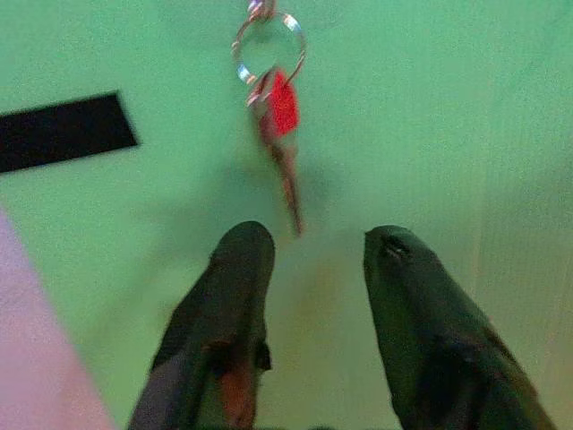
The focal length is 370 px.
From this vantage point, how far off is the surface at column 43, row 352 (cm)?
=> 15.6 centimetres
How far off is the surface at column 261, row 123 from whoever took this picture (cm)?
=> 10.9 centimetres
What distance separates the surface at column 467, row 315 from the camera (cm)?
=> 6.5 centimetres
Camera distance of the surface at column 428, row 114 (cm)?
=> 12.2 centimetres
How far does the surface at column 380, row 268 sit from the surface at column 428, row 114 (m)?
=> 0.064 metres
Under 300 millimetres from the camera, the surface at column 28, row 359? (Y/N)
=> Y
